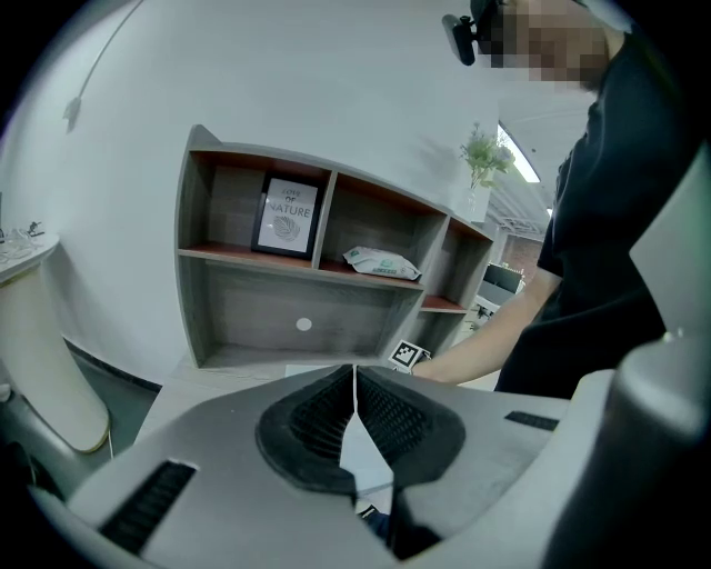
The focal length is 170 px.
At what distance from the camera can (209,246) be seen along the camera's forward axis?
1.058 feet

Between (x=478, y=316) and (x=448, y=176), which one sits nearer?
(x=448, y=176)

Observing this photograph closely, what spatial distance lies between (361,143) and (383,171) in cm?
10.1

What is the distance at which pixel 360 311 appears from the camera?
583 millimetres

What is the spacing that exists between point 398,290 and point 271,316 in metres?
0.428

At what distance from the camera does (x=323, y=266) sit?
39.7 centimetres

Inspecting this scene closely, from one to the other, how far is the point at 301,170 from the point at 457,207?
548mm

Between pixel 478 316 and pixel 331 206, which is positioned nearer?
pixel 331 206

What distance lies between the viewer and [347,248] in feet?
1.591

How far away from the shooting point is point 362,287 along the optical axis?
549mm

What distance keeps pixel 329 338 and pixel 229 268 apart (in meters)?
0.396

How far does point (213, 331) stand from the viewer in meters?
0.443

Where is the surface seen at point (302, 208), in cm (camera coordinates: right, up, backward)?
(-13.3, 19.3, -39.7)

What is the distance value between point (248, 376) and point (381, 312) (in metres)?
0.486

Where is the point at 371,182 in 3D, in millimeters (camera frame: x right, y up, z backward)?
(35, 213, -322)

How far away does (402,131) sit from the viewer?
398 mm

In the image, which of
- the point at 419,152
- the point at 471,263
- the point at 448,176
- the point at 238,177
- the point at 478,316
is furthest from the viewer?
the point at 478,316

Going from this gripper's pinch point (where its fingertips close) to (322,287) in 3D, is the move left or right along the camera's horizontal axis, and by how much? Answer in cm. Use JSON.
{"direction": "left", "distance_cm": 10.8}

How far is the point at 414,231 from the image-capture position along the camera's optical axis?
0.524 meters

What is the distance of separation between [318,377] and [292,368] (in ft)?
1.527

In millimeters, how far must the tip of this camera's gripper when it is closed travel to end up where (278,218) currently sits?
401

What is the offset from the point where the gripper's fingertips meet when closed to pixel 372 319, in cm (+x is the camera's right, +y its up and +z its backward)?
(5.7, -7.8, -50.0)

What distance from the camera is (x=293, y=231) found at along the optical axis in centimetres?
40.0

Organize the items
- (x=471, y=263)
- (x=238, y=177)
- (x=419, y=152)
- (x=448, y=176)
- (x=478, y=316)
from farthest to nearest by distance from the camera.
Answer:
(x=478, y=316), (x=471, y=263), (x=448, y=176), (x=419, y=152), (x=238, y=177)

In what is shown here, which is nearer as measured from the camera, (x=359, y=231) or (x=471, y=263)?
(x=359, y=231)

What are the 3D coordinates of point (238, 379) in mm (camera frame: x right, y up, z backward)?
(-331, -272, -382)

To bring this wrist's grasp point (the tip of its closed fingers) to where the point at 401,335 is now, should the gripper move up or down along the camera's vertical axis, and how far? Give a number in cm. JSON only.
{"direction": "down", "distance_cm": 11.8}
